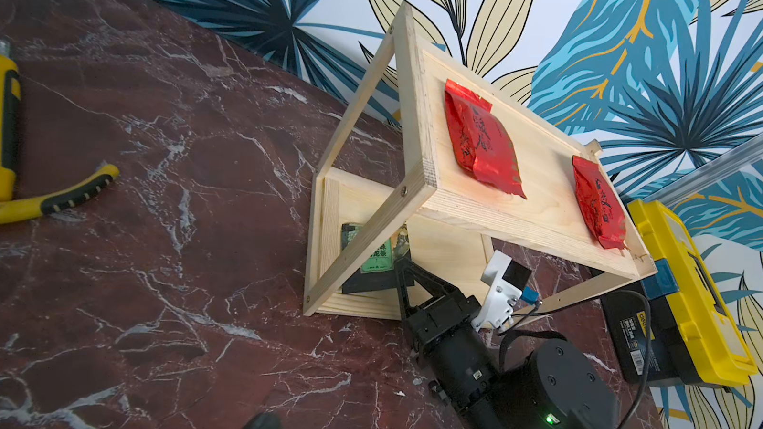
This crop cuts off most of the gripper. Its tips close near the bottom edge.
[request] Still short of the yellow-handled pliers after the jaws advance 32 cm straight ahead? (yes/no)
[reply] no
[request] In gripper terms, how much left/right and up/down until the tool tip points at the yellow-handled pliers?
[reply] left by 28.1 cm and up by 0.4 cm
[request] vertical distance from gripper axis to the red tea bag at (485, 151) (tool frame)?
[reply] up by 3.7 cm
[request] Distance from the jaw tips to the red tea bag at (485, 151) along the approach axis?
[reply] 18.0 cm
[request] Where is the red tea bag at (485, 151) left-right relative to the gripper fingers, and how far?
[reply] right by 4.7 cm
